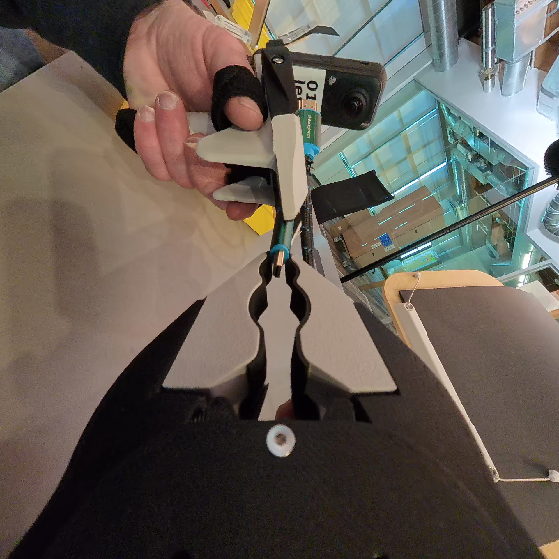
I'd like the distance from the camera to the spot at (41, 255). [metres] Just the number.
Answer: 0.167
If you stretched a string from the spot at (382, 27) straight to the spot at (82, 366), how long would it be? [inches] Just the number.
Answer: 232.7
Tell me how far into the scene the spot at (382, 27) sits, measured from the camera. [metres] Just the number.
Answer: 3.874
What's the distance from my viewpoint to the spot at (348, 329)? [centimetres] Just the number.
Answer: 8.2
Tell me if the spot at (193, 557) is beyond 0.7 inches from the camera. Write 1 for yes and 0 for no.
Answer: 1
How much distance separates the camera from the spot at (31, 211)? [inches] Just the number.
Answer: 6.8
